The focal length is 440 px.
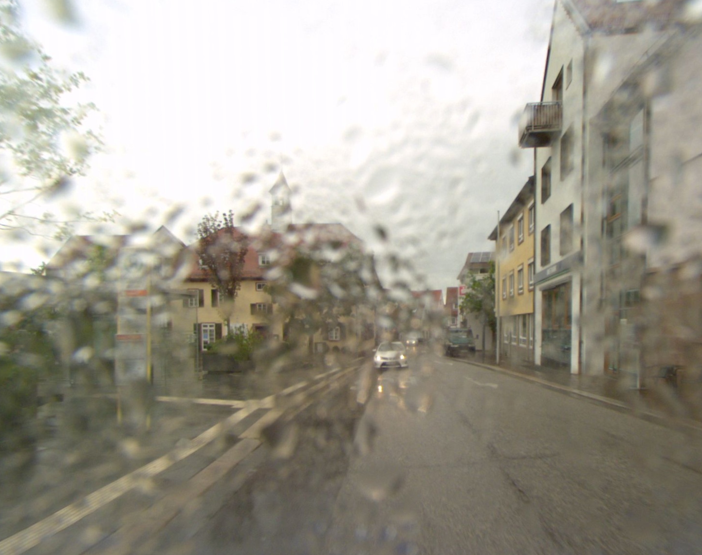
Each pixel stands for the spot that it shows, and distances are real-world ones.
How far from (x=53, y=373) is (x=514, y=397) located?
31.9 ft

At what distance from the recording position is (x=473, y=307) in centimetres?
4584

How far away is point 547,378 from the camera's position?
15.1 meters

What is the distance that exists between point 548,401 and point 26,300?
497 inches

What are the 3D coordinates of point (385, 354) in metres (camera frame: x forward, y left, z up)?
(23.06, -1.88, -4.16)

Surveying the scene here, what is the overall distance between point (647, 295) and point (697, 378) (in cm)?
277

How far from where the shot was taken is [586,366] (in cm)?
1487

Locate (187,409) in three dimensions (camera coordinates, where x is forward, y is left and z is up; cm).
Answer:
(966, 357, -293)

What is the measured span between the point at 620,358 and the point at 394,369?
37.3ft

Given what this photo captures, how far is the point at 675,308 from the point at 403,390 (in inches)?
300

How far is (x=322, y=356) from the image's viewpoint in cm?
3596

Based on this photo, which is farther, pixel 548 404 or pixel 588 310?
pixel 588 310

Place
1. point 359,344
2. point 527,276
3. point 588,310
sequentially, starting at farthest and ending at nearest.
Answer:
point 359,344 > point 527,276 > point 588,310

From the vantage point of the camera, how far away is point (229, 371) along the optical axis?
683 inches

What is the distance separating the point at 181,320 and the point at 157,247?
25.1 meters

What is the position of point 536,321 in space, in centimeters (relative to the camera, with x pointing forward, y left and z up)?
(2309, -1004, -241)

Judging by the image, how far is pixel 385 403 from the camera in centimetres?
1090

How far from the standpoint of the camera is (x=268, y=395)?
11809 millimetres

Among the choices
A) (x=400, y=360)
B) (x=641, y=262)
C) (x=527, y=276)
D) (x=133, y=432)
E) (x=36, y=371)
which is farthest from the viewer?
(x=527, y=276)

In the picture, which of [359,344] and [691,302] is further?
[359,344]

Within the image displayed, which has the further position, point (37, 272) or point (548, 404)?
point (37, 272)

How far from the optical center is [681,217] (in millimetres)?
10811

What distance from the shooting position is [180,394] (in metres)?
12.1
